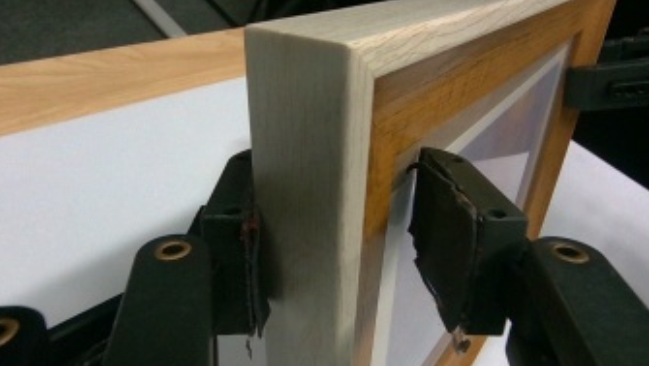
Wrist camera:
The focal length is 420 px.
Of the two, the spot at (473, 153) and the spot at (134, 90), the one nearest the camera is the spot at (473, 153).
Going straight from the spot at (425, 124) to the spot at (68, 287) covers 19.5 centimetres.
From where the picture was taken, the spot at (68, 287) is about 20.2 centimetres away.
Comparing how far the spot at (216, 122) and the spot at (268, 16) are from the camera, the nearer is the spot at (216, 122).
